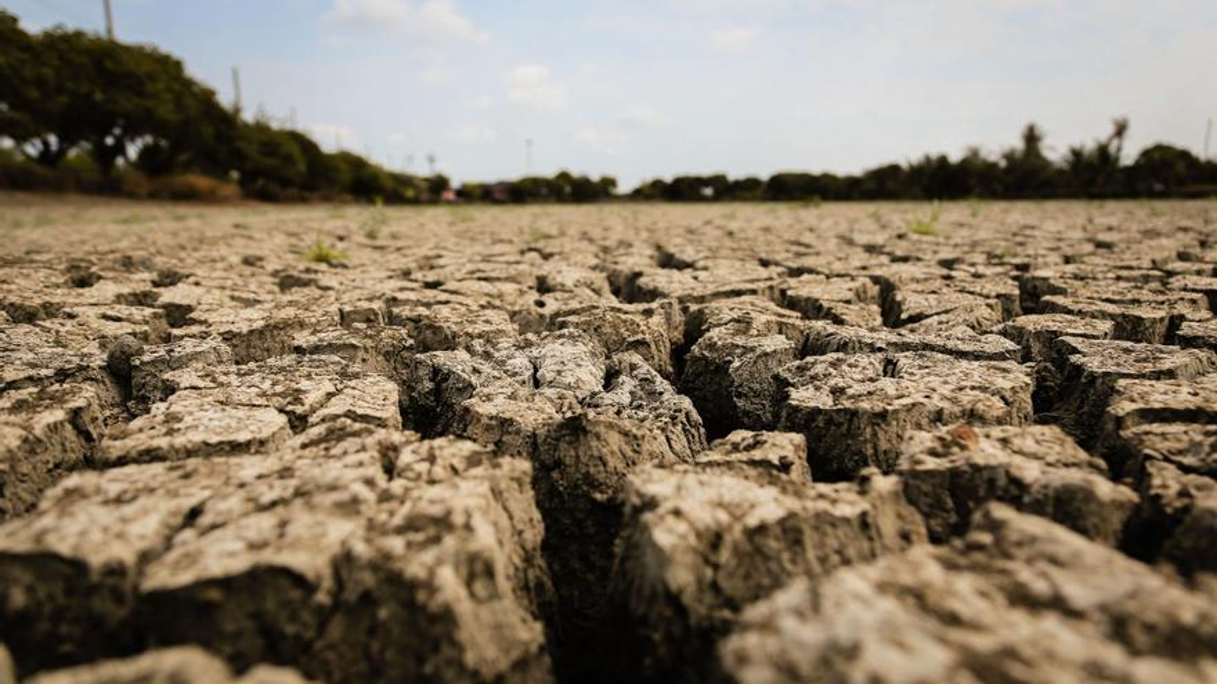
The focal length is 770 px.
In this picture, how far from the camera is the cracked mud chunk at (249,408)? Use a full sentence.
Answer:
Looking through the camera, the cracked mud chunk at (249,408) is about 50.0 centimeters away.
